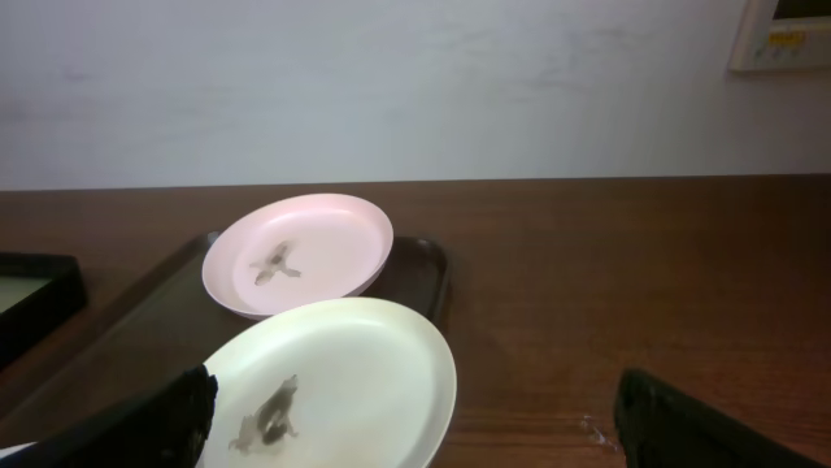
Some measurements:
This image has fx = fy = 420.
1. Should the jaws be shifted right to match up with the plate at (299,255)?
no
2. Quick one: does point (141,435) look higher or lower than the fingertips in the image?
lower
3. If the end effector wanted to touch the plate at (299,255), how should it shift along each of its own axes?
left by 12.1 cm / down by 13.7 cm / forward by 32.4 cm
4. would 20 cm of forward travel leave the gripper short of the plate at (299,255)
yes
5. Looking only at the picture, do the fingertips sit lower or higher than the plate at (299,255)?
lower
